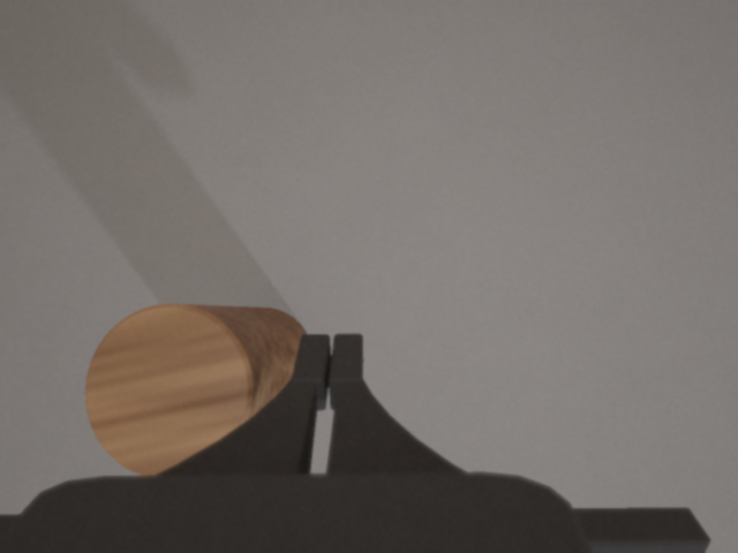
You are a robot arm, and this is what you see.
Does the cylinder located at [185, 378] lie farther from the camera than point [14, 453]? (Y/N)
N.
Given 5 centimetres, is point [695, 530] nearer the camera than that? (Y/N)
N.
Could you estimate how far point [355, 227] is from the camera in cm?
17.6 centimetres.
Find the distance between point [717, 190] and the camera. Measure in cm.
16.9 centimetres.
